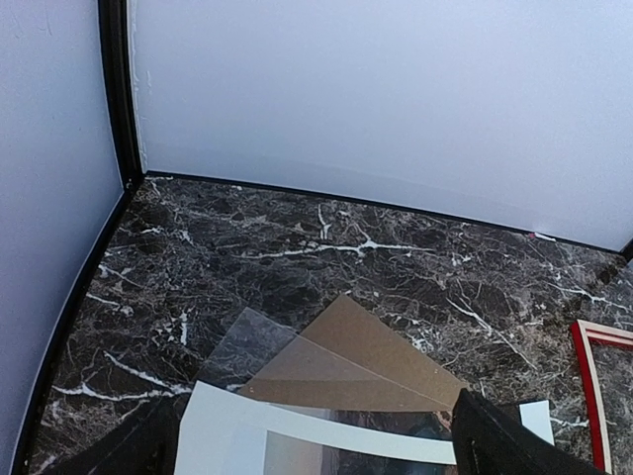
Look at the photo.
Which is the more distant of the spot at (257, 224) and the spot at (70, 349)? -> the spot at (257, 224)
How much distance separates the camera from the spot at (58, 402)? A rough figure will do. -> about 10in
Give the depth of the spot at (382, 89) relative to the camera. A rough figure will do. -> about 17in
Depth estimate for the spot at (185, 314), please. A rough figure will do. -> about 14in
